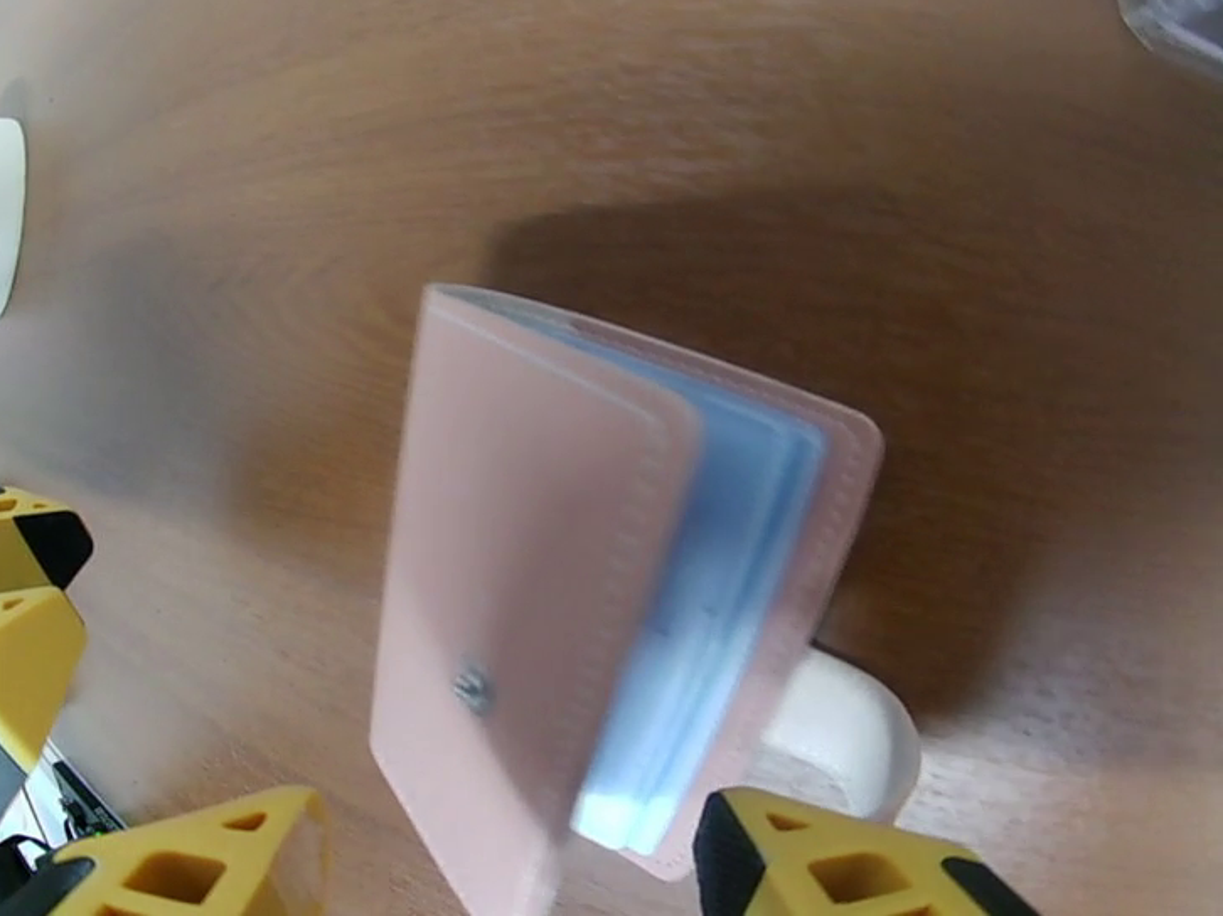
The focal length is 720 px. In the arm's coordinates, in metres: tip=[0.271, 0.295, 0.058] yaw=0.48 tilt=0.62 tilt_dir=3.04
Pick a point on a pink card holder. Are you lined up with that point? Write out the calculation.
Pink card holder: at (627, 512)
Spot straight below the gripper: (569, 792)
Error right in the image ≈ 0.009 m
Error up in the image ≈ 0.043 m
Image right, in the arm's axes = (cos(yaw), sin(yaw)) = (cos(0.48), sin(0.48)) = (0.887, 0.462)
Image up, in the arm's axes = (-sin(yaw), cos(yaw)) = (-0.462, 0.887)
Move = error right × image right + error up × image up = 0.009 × (0.887, 0.462) + 0.043 × (-0.462, 0.887) = (-0.012, 0.042) m
New position = tip + move = (0.271, 0.295) + (-0.012, 0.042) = (0.259, 0.337) m
Length of the move = √((-0.012)² + 0.042²) = 0.044 m
Lined up (within 0.02 m)? 0.044 ≥ 0.02, so no
